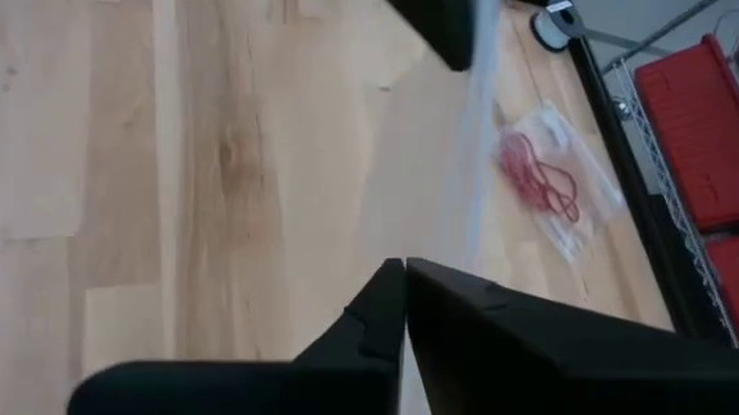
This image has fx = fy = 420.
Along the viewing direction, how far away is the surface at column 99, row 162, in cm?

It's about 28 centimetres away.

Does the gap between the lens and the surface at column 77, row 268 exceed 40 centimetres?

nope

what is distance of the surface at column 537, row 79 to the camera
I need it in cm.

Roughly 54 centimetres from the viewpoint.

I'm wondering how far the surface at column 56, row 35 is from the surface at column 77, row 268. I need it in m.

I'd say 0.18 metres.

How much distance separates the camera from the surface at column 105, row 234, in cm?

The surface at column 105, row 234 sits about 27 centimetres away.

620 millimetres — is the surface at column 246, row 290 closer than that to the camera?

yep

